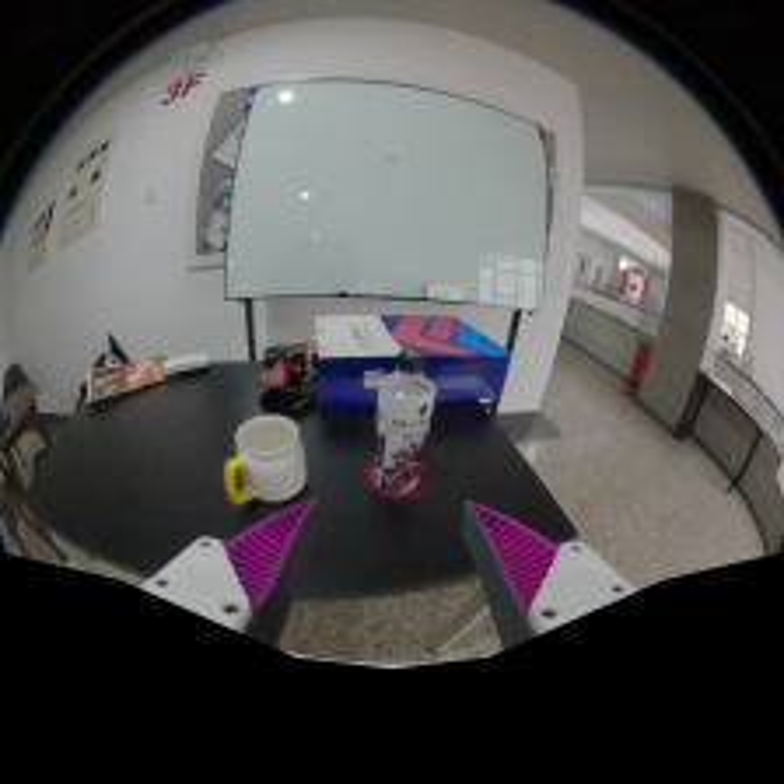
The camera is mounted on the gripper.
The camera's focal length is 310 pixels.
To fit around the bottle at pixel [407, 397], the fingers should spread 5.6 cm.
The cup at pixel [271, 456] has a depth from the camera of 32.7 cm.
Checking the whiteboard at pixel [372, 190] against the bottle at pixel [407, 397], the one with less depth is the bottle.
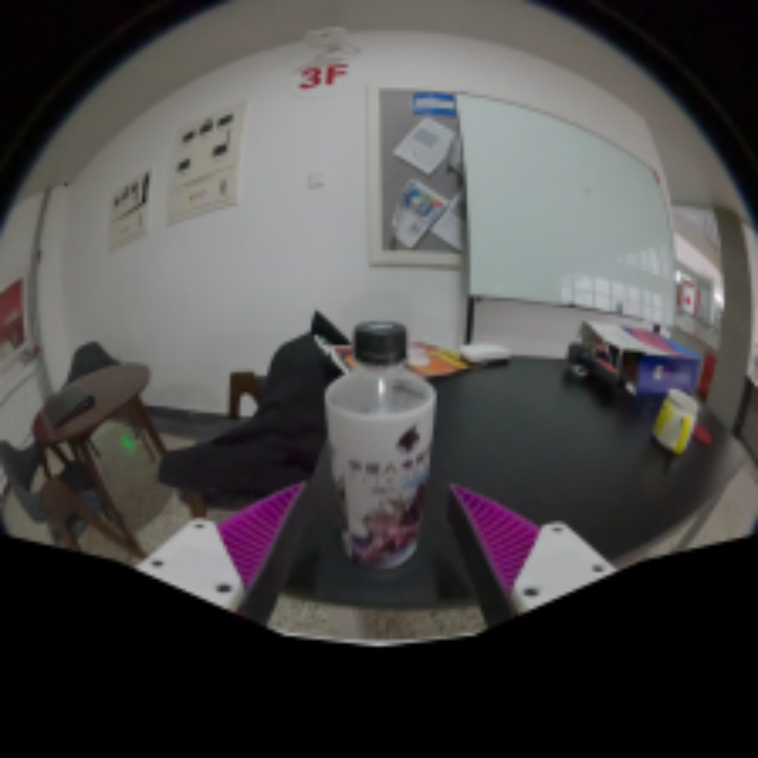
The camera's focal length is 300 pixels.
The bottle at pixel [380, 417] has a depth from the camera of 14.8 cm.
